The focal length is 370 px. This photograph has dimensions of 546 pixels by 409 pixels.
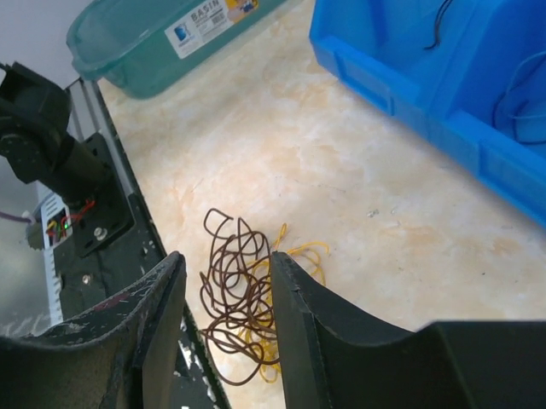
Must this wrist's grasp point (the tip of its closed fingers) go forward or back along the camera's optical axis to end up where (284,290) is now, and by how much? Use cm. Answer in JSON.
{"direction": "back", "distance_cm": 3.7}

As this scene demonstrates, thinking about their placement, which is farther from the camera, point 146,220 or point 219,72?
point 219,72

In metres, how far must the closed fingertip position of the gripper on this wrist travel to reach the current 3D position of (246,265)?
0.163

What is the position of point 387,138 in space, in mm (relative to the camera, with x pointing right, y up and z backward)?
(97, 56, -325)

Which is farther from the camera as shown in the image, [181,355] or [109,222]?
[109,222]

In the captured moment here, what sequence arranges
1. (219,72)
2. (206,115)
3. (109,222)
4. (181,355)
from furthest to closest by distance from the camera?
(219,72), (206,115), (109,222), (181,355)

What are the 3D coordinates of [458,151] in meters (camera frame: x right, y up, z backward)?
(0.120, 0.035, -0.251)

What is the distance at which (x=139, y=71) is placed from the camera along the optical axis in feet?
1.497

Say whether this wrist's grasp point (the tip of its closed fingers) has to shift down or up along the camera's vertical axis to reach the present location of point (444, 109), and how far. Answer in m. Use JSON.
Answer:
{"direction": "up", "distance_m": 0.082}

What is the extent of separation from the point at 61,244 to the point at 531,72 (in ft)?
1.482

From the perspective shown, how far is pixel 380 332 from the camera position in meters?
0.071

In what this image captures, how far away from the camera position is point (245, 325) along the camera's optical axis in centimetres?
27.7

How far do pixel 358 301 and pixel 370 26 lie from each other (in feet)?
0.844

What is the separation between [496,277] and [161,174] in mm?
325

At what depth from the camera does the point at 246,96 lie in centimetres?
42.8

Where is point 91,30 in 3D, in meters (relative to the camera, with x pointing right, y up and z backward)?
(-0.291, 0.281, -0.567)

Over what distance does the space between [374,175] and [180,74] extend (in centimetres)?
31.9

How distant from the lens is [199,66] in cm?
50.0

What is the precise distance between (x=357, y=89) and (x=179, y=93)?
25.5 cm

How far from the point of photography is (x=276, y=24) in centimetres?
48.6

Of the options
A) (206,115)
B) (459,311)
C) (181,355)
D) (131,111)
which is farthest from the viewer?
(131,111)

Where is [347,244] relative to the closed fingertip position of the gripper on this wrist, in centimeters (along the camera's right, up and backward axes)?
(7.4, -0.9, -13.8)

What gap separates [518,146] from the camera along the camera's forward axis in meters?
0.219

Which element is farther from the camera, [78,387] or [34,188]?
[34,188]

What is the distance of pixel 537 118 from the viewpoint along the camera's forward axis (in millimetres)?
281

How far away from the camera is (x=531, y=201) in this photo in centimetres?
22.3

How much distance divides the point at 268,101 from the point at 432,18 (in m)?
0.179
